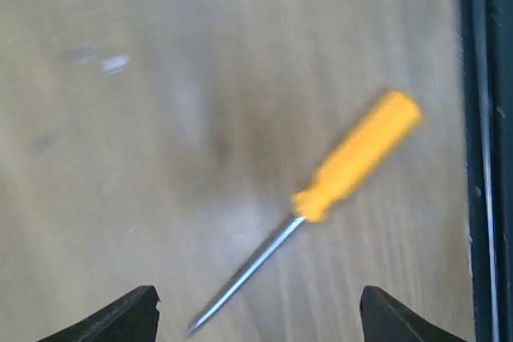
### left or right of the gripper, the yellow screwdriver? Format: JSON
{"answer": "right"}

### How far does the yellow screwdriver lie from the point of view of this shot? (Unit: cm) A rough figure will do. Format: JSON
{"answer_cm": 20}

